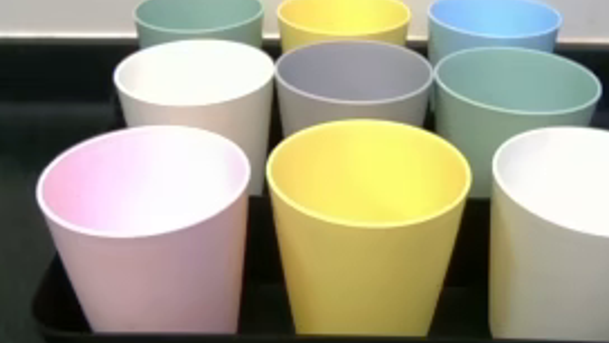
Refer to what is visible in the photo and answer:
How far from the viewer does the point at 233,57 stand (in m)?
0.371

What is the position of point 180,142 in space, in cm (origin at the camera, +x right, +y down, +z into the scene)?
(-4.9, -1.1, 29.1)

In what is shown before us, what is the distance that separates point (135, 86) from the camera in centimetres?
36.3

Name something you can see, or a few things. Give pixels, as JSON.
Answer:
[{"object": "cream cup", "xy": [592, 229]}, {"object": "yellow cup", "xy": [368, 223]}, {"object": "pink cup", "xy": [146, 225]}]

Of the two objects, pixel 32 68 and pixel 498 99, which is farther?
pixel 32 68

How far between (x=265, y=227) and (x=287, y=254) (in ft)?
0.222

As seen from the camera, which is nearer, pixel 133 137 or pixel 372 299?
pixel 372 299

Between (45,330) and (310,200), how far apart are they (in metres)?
0.113

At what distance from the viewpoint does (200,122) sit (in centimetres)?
33.4

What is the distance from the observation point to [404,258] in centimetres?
24.4

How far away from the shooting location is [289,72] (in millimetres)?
372

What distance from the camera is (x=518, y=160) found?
0.290m

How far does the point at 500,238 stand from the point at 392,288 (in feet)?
0.160

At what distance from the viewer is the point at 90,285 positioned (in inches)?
10.14

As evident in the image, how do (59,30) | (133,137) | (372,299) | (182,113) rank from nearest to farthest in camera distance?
1. (372,299)
2. (133,137)
3. (182,113)
4. (59,30)

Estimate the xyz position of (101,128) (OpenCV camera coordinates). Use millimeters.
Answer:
(-135, -28, 490)

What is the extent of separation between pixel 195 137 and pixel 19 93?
0.915 feet

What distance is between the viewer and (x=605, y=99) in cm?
49.3
